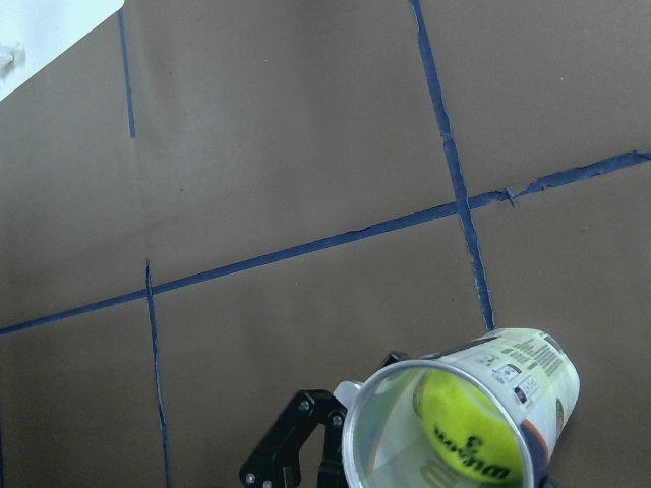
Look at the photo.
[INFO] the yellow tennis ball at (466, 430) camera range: 22.9 centimeters
